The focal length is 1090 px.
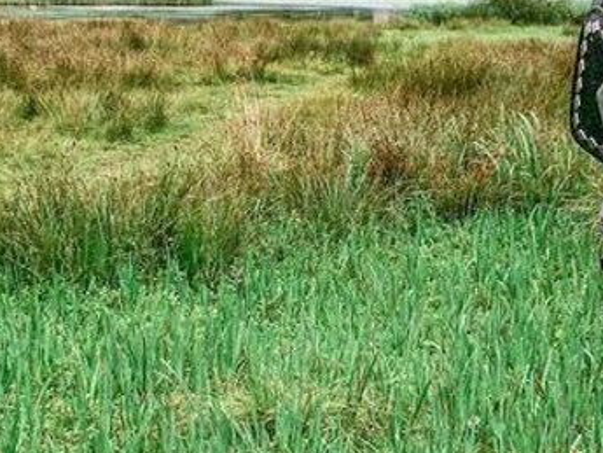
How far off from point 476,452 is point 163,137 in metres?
6.08

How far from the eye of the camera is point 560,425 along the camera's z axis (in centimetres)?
257

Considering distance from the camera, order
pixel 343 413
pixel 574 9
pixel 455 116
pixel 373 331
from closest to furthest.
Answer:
pixel 343 413 → pixel 373 331 → pixel 455 116 → pixel 574 9

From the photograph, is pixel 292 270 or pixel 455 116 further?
pixel 455 116

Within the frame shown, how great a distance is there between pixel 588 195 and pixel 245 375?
2.79 meters

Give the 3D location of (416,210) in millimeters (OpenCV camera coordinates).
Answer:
(550, -76, 5182)

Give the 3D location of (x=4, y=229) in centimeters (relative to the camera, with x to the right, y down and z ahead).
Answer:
(-123, 1, 463)

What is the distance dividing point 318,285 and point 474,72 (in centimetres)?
553

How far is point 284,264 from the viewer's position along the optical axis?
4.34 metres

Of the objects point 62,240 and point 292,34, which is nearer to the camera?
point 62,240

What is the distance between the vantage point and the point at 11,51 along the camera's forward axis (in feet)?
39.8

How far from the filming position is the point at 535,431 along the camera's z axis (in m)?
2.54

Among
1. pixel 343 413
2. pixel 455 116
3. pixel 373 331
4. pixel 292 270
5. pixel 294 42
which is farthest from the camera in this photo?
pixel 294 42

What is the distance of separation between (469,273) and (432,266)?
0.19m

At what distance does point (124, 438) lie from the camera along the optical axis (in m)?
2.64

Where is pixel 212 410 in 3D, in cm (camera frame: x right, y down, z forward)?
(-20, 42, 255)

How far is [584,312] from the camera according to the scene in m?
3.40

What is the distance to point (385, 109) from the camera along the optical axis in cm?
737

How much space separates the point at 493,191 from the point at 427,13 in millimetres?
22346

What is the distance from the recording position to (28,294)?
4.03 m

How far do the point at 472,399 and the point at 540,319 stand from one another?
69 cm

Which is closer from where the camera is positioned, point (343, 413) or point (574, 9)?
point (343, 413)

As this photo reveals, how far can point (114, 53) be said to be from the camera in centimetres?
1298
